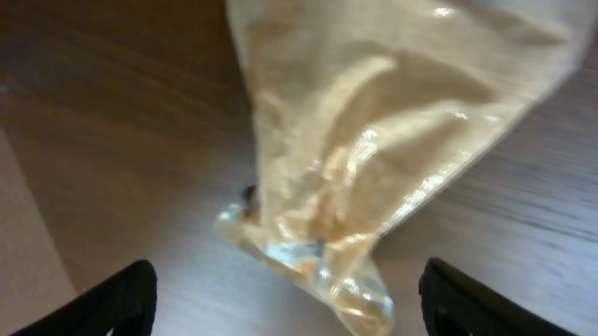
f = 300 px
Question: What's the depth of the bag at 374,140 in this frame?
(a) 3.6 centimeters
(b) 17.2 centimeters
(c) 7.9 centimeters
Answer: b

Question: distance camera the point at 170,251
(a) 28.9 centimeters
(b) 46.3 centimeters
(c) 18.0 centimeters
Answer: a

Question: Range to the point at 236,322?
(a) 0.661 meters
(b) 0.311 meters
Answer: b

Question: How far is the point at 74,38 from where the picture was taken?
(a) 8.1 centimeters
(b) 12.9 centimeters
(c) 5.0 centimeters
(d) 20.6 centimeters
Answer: d

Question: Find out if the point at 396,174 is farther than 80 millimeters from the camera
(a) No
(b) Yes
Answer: b

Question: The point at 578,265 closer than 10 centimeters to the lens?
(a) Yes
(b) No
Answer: b

